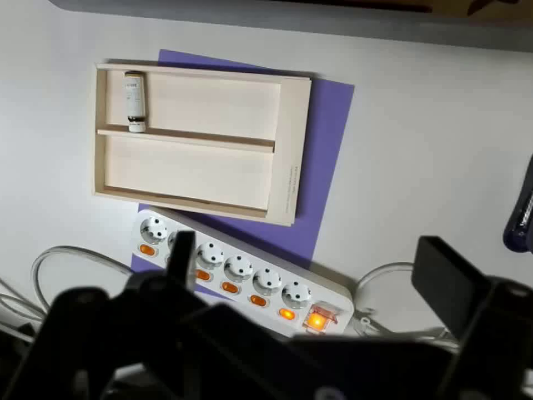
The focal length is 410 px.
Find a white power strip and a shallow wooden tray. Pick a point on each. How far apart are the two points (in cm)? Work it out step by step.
White power strip: pixel (253, 260), depth ≈ 53.5 cm
Shallow wooden tray: pixel (288, 150), depth ≈ 52.3 cm
Offset in the image plane ≈ 15.0 cm
Depth offset = 53.5 - 52.3 = 1.2 cm
Straight-line distance = √(offset in the image plane² + depth offset²) = √(15.0² + 1.2²) = 15.0 cm
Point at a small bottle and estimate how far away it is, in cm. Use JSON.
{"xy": [135, 100], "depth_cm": 53.7}
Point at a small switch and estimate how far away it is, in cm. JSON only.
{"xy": [286, 314], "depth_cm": 54.5}
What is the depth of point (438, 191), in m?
0.511
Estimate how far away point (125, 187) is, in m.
0.585
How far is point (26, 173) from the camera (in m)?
0.612
